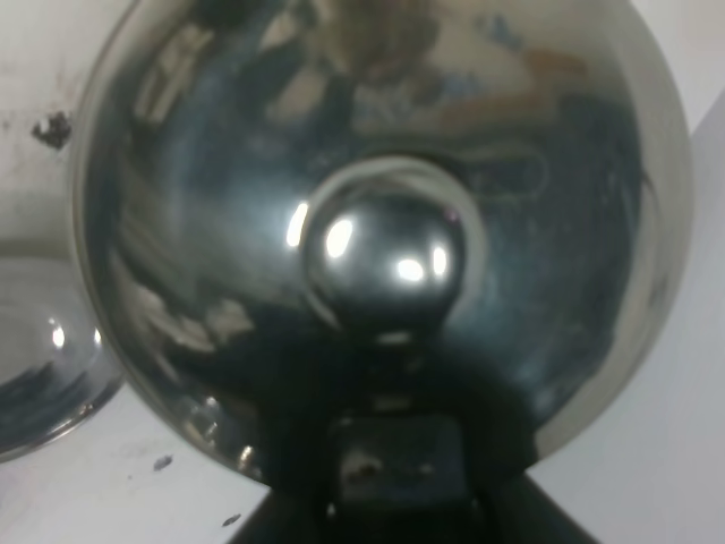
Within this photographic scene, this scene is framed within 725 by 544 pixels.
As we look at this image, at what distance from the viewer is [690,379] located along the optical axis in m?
0.44

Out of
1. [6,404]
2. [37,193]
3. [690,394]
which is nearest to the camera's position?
[37,193]

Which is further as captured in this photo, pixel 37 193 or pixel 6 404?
pixel 6 404

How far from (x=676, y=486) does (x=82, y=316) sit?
1.267 ft

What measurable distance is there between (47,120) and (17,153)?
0.48 inches

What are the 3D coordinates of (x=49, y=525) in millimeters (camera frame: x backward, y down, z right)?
(-303, 109, -137)

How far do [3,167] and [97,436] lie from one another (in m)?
0.13

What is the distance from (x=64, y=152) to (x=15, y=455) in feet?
0.38

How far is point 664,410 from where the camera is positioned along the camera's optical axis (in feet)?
1.46

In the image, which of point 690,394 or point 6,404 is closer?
point 6,404

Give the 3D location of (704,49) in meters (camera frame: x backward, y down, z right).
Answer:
(-0.349, -0.113, 0.170)

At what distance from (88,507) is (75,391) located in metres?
0.09

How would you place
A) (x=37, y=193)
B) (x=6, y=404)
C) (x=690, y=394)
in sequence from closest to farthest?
(x=37, y=193) < (x=6, y=404) < (x=690, y=394)

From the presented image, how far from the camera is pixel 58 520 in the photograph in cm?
30.4

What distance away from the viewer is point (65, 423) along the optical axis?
25.5 cm

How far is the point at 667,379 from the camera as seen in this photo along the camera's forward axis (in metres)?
0.44

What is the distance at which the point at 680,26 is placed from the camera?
0.33m

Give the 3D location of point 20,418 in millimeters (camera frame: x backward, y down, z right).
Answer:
(-244, 51, -121)

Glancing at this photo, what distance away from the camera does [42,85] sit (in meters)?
0.18

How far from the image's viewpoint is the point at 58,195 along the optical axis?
0.20m

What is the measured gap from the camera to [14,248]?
8.09 inches

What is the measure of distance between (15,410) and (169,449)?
0.283 feet

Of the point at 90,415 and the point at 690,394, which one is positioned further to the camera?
the point at 690,394
